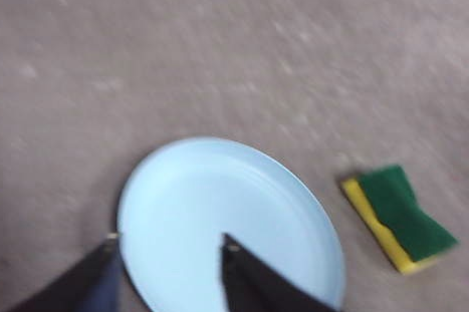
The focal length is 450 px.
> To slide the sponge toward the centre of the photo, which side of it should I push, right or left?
right
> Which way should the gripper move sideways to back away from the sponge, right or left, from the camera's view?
left
